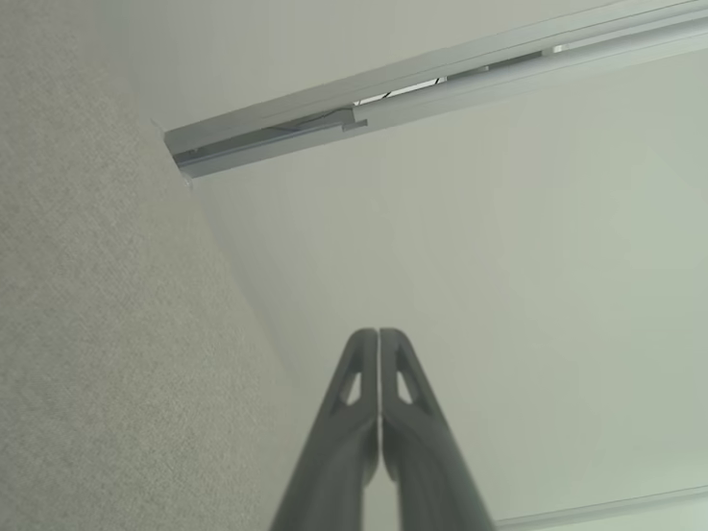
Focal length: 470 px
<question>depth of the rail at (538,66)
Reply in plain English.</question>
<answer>602 mm.</answer>
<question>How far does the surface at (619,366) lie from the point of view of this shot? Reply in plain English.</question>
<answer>Around 843 mm.</answer>
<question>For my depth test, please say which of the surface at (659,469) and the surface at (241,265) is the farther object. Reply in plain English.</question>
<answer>The surface at (659,469) sits farther back.</answer>
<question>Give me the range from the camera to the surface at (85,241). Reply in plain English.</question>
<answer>About 237 mm from the camera.</answer>
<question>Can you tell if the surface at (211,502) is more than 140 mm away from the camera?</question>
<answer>Yes.</answer>
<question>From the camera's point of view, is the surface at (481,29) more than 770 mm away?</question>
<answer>No.</answer>
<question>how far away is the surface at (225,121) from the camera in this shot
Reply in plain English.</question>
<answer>About 639 mm.</answer>
